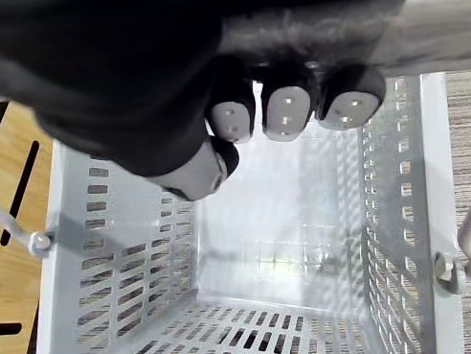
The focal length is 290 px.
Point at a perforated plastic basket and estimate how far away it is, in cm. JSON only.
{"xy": [299, 267], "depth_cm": 35.2}
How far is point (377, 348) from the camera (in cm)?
25.7
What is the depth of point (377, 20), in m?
0.062
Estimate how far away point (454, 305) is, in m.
0.138
